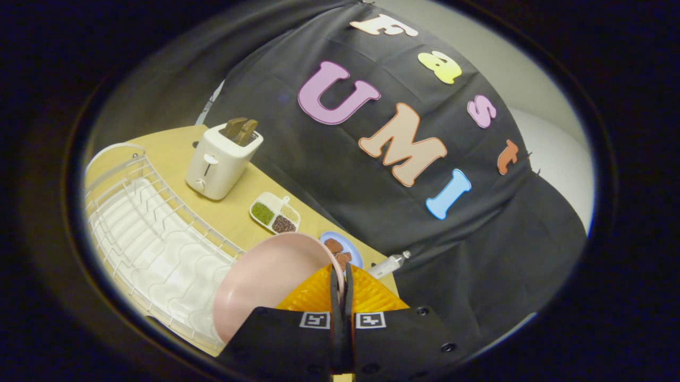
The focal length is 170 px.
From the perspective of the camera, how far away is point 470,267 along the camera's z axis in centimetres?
78.1

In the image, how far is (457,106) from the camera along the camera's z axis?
2.034 ft

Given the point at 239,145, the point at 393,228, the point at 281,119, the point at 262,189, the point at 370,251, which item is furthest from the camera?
the point at 393,228

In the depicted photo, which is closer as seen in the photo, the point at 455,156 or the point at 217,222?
the point at 217,222

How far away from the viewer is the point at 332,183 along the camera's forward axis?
0.805 metres

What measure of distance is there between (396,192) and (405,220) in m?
0.197

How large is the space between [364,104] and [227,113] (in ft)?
2.221

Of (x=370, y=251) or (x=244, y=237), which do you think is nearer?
(x=244, y=237)

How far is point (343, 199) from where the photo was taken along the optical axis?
838 millimetres

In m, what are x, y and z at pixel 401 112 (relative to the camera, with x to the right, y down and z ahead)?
(0.261, -0.437, 0.658)

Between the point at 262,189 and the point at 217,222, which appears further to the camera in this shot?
the point at 262,189

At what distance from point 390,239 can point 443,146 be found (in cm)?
63.7

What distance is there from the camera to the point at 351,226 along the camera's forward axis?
0.891 metres

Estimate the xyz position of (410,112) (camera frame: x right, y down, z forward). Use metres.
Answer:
(0.308, -0.443, 0.655)

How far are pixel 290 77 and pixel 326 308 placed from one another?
0.881 metres

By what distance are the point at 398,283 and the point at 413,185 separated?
0.827 metres

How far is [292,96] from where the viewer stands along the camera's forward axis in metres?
0.623

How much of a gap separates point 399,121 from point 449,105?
0.315 meters

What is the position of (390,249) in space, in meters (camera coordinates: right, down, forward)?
(0.275, 0.345, 0.948)

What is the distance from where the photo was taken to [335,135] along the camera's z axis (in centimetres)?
70.9

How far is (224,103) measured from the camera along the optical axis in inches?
23.58

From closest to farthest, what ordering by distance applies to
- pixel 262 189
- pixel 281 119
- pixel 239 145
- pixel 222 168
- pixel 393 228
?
pixel 222 168 → pixel 239 145 → pixel 262 189 → pixel 281 119 → pixel 393 228

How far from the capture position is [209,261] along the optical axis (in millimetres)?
241
